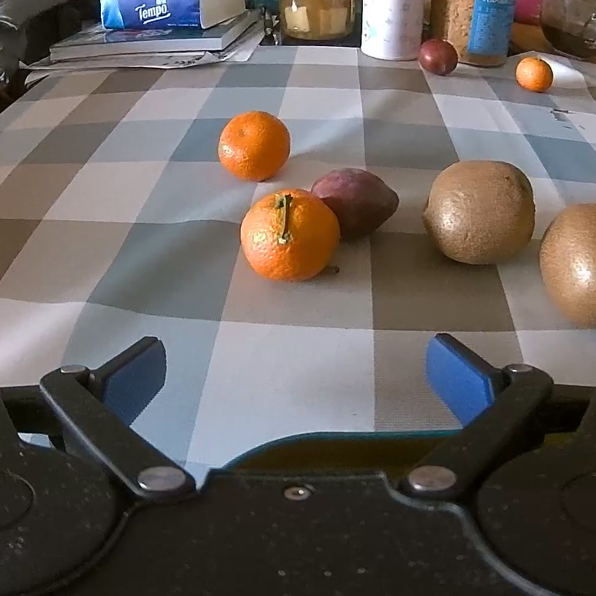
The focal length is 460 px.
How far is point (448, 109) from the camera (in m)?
0.352
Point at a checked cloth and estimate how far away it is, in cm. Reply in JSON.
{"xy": [81, 227], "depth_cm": 23.8}
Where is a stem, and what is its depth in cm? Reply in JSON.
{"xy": [283, 203], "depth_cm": 19.3}
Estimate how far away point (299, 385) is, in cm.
16.5
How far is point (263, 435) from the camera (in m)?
0.149
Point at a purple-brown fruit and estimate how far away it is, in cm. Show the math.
Position in the image: (361, 203)
Opposite edges: (338, 169), (377, 228)
Apparent size = √((377 − 338)² + (228 − 169)²) = 71 px
Actual size ≈ 3.4 cm
Depth = focal length × actual size / apparent size = 460 × 3.4 / 71 = 22.0 cm
